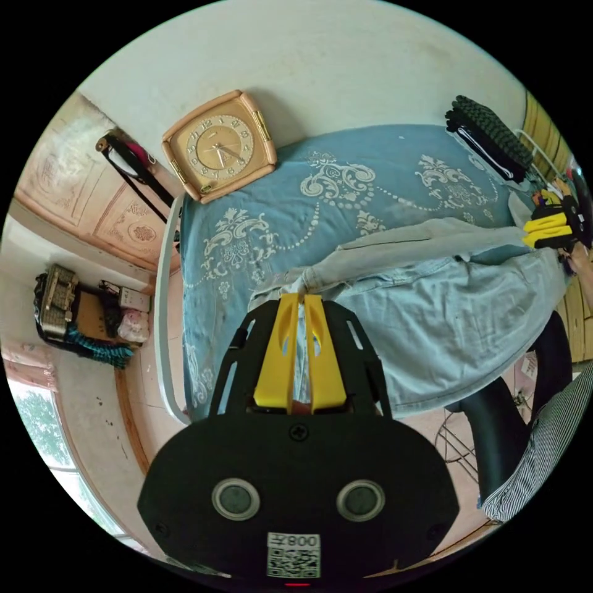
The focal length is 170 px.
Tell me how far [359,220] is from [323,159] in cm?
33.1

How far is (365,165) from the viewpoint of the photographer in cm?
47.9

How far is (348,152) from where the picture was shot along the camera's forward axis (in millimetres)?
510

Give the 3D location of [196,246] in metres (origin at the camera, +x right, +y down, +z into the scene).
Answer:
(-0.397, -0.211, 0.587)

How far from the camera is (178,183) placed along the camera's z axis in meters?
0.596

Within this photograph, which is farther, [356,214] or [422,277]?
[356,214]

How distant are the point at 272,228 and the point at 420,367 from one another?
1.803 feet

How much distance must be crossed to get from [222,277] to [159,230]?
3.007 feet

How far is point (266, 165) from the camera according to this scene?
0.557 metres

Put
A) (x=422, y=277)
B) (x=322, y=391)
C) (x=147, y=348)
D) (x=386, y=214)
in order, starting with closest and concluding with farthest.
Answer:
(x=322, y=391) → (x=422, y=277) → (x=386, y=214) → (x=147, y=348)

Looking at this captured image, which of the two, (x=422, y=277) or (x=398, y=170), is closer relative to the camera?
(x=422, y=277)

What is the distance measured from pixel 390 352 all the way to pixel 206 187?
2.850 feet

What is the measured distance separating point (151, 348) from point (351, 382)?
6.804 feet

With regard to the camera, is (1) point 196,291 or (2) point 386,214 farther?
(1) point 196,291

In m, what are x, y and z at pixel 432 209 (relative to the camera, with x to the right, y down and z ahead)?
(0.406, -0.278, 0.390)

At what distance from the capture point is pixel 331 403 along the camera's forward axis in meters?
0.061

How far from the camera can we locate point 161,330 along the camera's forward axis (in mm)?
422

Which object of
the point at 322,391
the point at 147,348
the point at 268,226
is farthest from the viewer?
the point at 147,348

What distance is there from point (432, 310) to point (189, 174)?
3.136 ft

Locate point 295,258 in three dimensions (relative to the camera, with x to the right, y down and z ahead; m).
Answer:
(-0.009, -0.118, 0.471)

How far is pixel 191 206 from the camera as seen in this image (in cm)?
64.0

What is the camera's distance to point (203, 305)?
0.515 metres

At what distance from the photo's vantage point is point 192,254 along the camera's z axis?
0.583 metres
